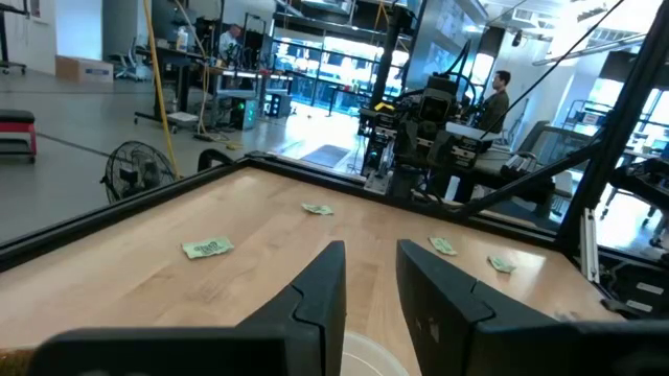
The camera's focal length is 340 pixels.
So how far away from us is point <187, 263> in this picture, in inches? 15.8 in
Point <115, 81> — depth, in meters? 5.815 m
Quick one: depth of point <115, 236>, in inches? 16.5 in
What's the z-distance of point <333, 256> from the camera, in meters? 0.092 m
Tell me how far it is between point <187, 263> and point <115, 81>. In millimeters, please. 6834 mm
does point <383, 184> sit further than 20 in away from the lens yes
